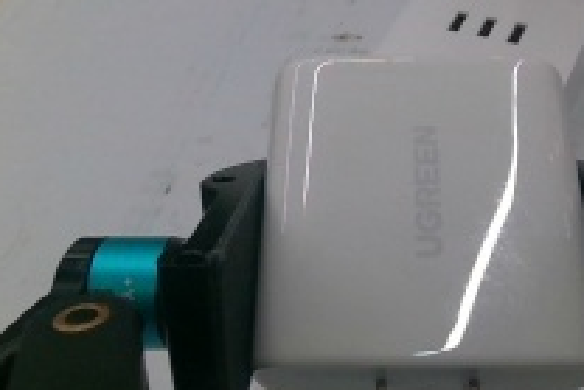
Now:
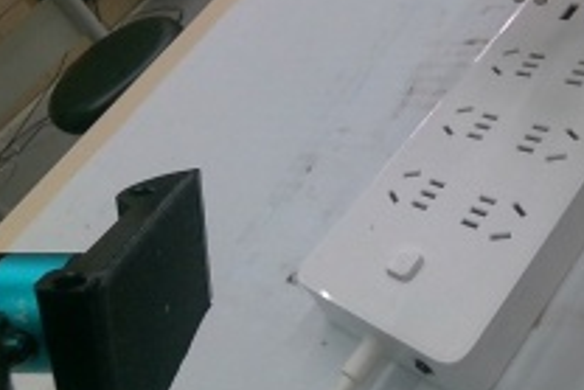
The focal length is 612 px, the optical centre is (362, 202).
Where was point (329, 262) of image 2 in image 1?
hidden
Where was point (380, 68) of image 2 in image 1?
[240, 62]
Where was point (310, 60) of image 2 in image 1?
[150, 45]
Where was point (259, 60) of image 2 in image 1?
[83, 40]
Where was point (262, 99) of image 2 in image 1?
[94, 93]
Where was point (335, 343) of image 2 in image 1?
out of view
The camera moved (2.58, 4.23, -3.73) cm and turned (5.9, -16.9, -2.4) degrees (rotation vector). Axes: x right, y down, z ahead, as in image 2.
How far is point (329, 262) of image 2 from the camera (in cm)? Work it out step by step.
In image 1: hidden, so can't triangulate
Depth ~ 25.1 cm
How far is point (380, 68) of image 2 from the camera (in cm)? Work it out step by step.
In image 1: (240, 62)
Lens distortion: small
With the camera's turn undone = (240, 62) rotated by (-5.9, 16.9, 2.4) degrees = (427, 128)
Parallax in y = 128 - 68 = 60 px
Pixels from centre = 128 - 202 = -74 px
Depth = (focal length * move down - pixels from centre * move ahead) / parallax = (612 * 4.23 - (-74) * (-3.73)) / 60 = (2588.76 - 276.02) / 60 = 2312.74 / 60 = 38.5 cm
